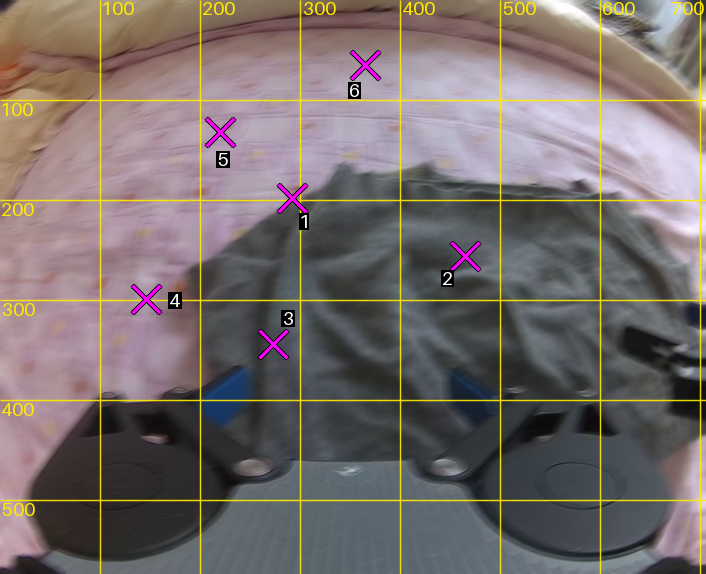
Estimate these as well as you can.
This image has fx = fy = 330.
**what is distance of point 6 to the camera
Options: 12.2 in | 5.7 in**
12.2 in

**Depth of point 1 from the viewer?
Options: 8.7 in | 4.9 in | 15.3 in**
8.7 in

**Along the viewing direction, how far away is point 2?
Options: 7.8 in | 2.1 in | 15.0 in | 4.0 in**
7.8 in

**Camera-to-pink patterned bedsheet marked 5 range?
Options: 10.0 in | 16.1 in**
10.0 in

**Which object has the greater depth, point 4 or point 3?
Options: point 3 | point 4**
point 4

